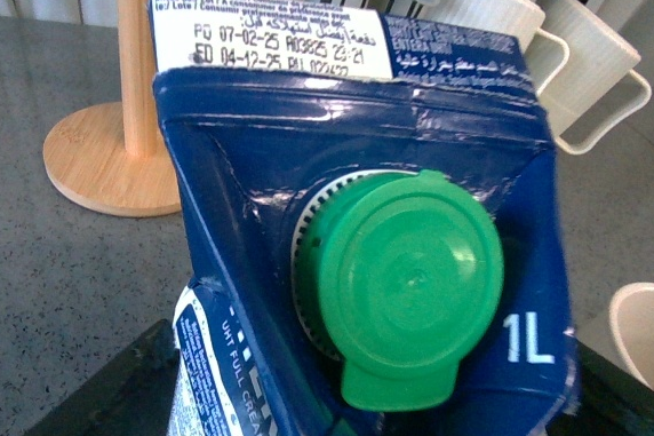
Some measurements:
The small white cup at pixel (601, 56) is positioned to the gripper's right.
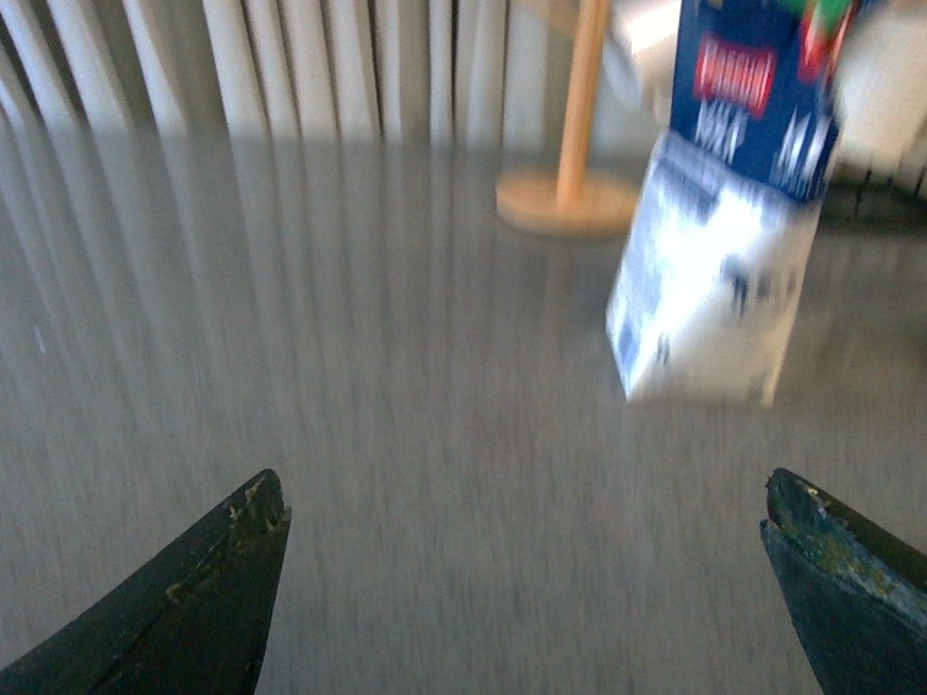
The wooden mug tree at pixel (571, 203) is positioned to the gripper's right.
